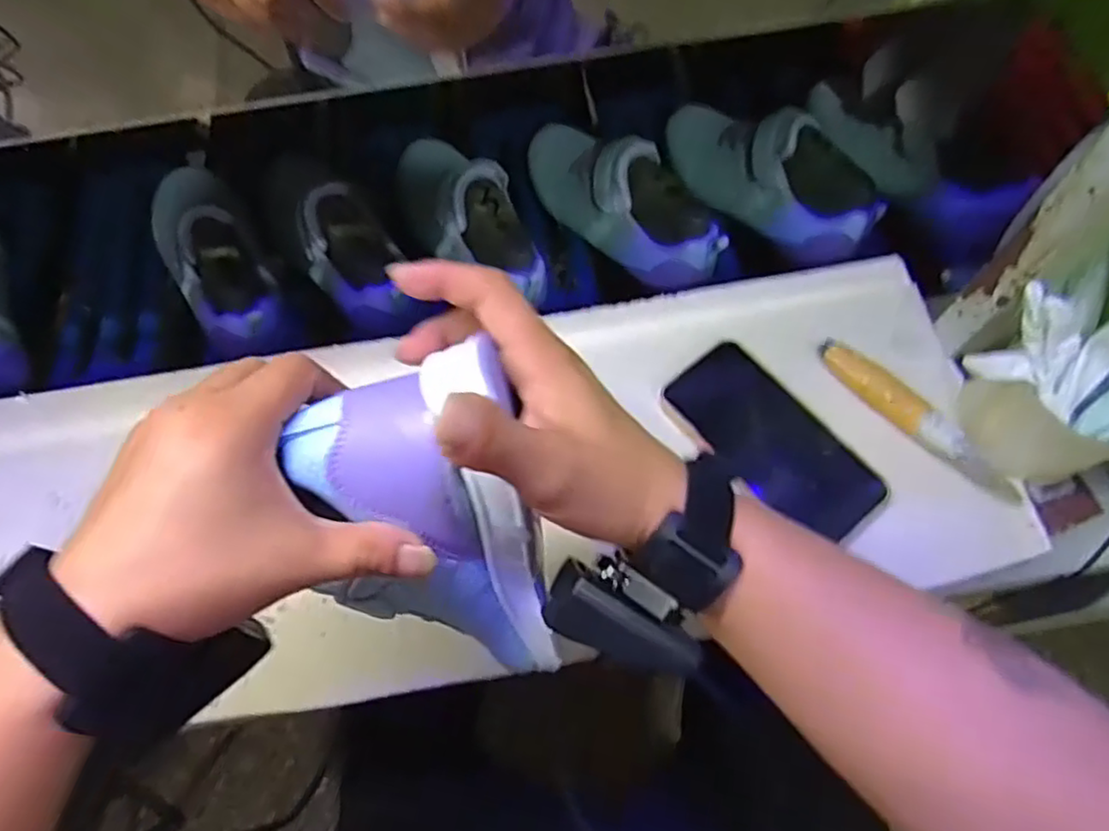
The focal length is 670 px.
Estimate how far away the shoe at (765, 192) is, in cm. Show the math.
Opposite edges: (679, 108), (868, 234)
Actual size parallel to the image plane ≈ 21.0 cm
Size in the image = √((868 - 679)² + (234 - 108)²) = 227 px
Distance from the camera = focal length × actual size / size in the image = 670 × 21.0 / 227 = 62.0 cm
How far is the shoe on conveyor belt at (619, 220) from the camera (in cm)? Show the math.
Opposite edges: (536, 134), (715, 266)
Actual size parallel to the image plane ≈ 20.5 cm
Size in the image = √((715 - 536)² + (266 - 134)²) = 222 px
Distance from the camera = focal length × actual size / size in the image = 670 × 20.5 / 222 = 61.9 cm
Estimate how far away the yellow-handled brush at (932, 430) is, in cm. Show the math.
Opposite edges: (822, 343), (1019, 501)
Actual size parallel to the image plane ≈ 18.2 cm
Size in the image = √((1019 - 822)² + (501 - 343)²) = 253 px
Distance from the camera = focal length × actual size / size in the image = 670 × 18.2 / 253 = 48.2 cm
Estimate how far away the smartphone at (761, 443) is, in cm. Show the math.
Opposite edges: (690, 365), (859, 525)
Actual size parallel to the image plane ≈ 16.8 cm
Size in the image = √((859 - 690)² + (525 - 365)²) = 233 px
Distance from the camera = focal length × actual size / size in the image = 670 × 16.8 / 233 = 48.3 cm
